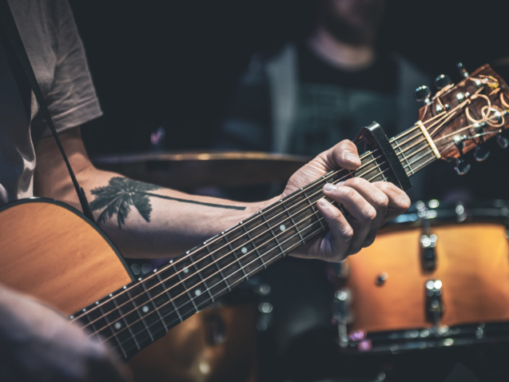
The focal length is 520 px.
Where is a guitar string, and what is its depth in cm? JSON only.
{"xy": [364, 156], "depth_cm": 60.9}
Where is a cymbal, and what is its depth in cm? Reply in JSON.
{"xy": [203, 168], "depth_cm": 86.6}
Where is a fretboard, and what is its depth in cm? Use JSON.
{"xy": [231, 258], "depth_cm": 56.7}
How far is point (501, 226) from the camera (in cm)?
95.4
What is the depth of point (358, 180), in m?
0.58
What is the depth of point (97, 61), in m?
1.17
